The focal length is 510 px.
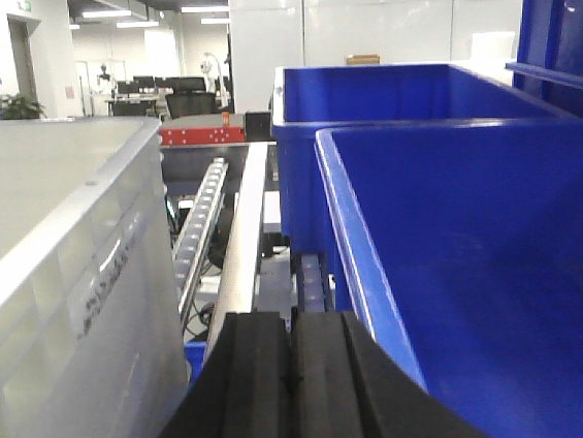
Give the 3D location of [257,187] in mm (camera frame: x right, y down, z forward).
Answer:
(-52, -48, 779)

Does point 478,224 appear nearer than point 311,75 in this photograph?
Yes

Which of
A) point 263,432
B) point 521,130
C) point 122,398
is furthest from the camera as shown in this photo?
point 521,130

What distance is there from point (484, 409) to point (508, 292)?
0.711 feet

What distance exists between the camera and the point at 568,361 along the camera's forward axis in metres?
0.465

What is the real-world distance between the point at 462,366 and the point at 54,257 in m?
0.351

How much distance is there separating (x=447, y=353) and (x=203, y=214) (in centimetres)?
45.4

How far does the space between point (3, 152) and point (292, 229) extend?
0.378 meters

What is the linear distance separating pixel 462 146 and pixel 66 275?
1.578ft

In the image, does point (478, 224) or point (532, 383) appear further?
point (478, 224)

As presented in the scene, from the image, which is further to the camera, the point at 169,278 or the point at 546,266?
the point at 546,266

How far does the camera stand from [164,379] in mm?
384

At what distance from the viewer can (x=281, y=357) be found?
0.098 m

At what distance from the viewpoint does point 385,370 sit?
90mm

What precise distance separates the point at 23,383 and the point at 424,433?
0.152 m

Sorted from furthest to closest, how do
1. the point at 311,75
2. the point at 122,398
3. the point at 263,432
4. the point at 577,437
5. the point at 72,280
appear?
1. the point at 311,75
2. the point at 577,437
3. the point at 122,398
4. the point at 72,280
5. the point at 263,432

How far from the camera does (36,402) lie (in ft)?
0.608

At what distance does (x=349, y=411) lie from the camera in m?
0.084

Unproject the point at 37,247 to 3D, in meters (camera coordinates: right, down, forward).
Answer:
(-0.093, 0.010, 0.188)

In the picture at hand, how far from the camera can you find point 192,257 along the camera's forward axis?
657mm

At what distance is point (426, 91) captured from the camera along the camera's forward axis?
3.503 feet

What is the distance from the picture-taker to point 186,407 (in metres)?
0.084

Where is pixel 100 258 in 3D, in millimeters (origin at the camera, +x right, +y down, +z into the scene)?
(-90, 19, 242)
